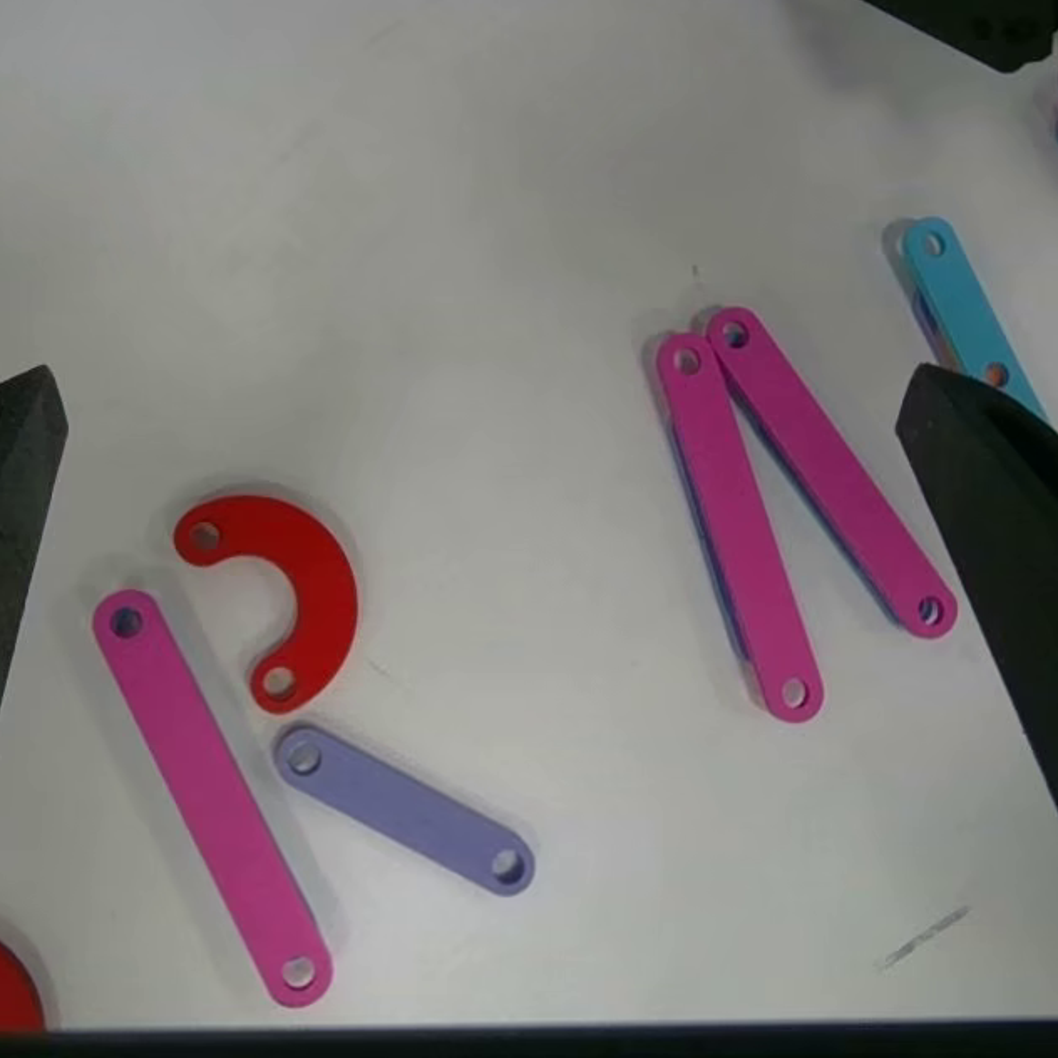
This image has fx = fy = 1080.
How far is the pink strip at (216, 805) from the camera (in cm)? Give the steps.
Physical span ≈ 13.2 cm
Edge pixels: (113, 595), (313, 1001)
Span in the image = sqrt((313 - 113)^2 + (1001 - 595)^2) = 453 px
Distance = focal length * physical span / span in the image = 1080 * 13.2 / 453 = 31.5 cm
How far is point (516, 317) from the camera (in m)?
0.36
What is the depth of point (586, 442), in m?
0.36
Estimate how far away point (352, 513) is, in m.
0.34
